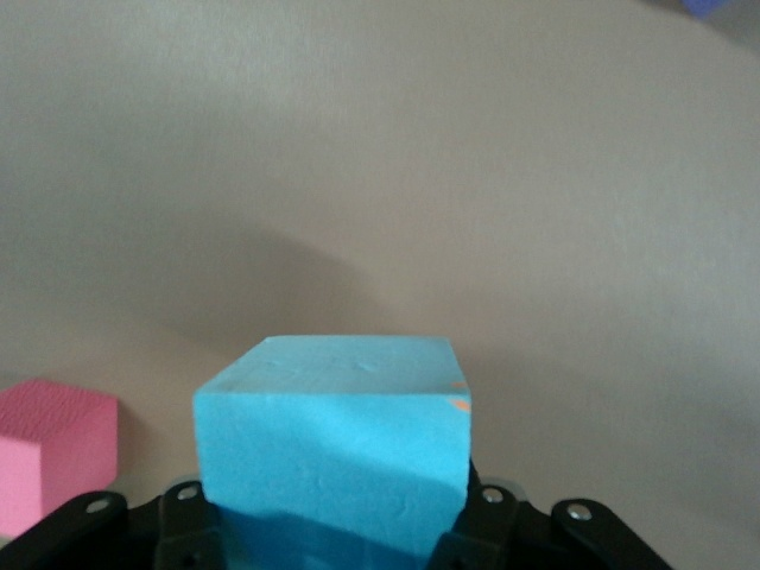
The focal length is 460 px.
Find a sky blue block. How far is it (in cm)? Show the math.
Position in the image: (334, 438)
Edge pixels: (198, 453), (469, 453)
Apparent span = 469 - 198 = 271 px
True span ≈ 5.8 cm
Distance from the camera = focal length · true span / apparent span = 460 · 5.8 / 271 = 9.8 cm
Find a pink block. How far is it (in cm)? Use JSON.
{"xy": [59, 445], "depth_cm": 24.7}
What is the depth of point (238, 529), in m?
0.103
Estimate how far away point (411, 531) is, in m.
0.101
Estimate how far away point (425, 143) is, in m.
0.232
